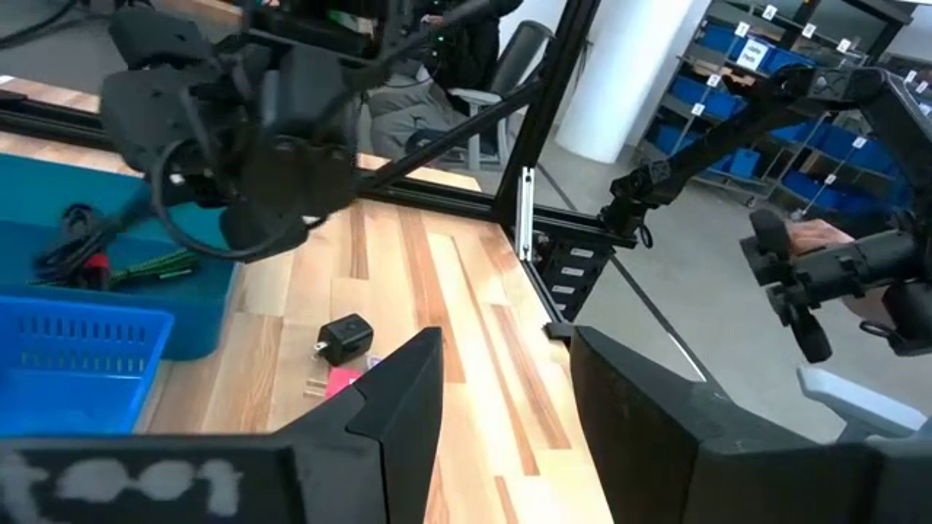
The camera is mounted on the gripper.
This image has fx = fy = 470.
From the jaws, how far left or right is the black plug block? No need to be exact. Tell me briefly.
Roughly 122 millimeters left for the black plug block.
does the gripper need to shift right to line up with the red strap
no
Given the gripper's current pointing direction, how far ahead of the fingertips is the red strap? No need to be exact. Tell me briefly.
269 millimeters more.
